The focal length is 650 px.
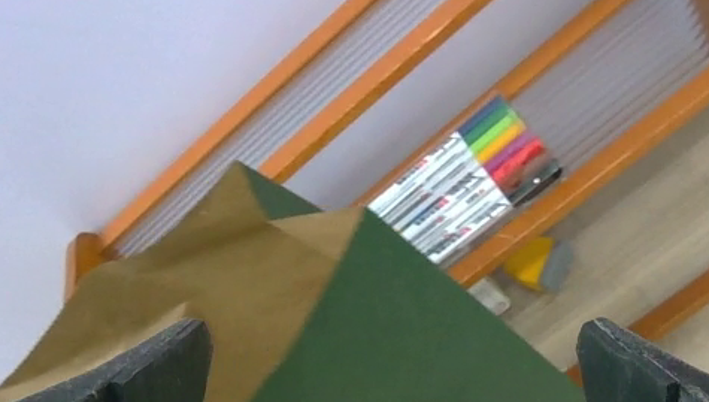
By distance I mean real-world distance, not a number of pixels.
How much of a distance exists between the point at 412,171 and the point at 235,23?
16.8 centimetres

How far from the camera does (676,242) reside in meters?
0.51

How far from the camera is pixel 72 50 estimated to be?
42.4 cm

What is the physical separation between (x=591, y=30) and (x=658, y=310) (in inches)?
8.67

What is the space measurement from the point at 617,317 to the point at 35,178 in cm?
45.3

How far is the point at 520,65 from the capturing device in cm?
50.9

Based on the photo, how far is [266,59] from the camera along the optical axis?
0.46 m

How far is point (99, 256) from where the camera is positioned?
483mm

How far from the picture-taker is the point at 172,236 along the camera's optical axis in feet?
0.86

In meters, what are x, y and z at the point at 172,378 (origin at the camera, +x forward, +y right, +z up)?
(0.126, -0.036, -0.035)

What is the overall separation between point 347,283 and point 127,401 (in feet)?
0.28

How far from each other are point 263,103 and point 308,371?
11.85 inches

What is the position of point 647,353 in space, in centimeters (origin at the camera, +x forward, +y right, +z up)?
(11.1, 5.3, -2.7)

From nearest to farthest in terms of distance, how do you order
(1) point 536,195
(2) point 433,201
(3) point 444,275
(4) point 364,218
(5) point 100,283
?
(4) point 364,218
(3) point 444,275
(5) point 100,283
(1) point 536,195
(2) point 433,201

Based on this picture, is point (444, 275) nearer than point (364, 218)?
No

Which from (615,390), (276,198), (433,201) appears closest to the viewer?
(615,390)

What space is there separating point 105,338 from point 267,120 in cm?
21.4

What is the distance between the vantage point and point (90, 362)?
0.916 ft

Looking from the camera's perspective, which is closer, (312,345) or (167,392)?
(167,392)

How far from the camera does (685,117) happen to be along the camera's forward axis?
0.40 metres

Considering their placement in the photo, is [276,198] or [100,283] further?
[100,283]

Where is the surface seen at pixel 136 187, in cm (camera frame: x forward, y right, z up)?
(49.2, -16.0, 0.9)

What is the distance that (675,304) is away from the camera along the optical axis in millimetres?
466
